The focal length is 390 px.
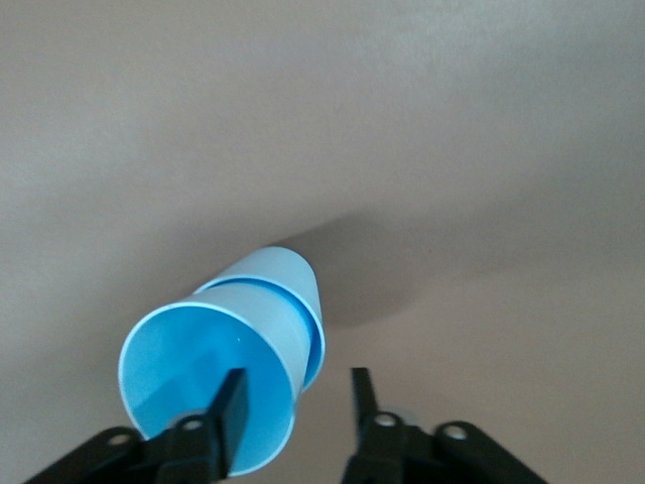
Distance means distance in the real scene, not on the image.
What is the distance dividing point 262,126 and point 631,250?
25.4 cm

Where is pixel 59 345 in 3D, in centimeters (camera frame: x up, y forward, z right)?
(-7.8, 29.6, -20.3)

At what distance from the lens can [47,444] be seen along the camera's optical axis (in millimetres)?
324

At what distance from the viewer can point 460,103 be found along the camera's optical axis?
235 mm

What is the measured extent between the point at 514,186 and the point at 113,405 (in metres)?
0.338

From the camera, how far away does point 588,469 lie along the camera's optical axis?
1.009ft

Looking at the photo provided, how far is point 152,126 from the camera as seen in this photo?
24.7cm

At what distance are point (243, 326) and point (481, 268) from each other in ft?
0.530

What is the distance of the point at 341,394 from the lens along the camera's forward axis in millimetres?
297

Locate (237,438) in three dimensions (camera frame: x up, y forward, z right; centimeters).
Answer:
(-6.9, 13.8, -3.1)

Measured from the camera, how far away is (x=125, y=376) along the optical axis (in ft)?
0.486

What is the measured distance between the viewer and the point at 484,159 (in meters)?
0.244

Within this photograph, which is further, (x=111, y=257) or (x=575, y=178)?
(x=111, y=257)

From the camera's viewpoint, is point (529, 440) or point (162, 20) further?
point (529, 440)

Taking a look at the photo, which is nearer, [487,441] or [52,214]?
[487,441]

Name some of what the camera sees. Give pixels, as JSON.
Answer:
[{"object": "paler cup", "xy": [300, 277]}]

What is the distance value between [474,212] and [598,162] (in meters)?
0.080

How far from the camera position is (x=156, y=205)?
0.262 m
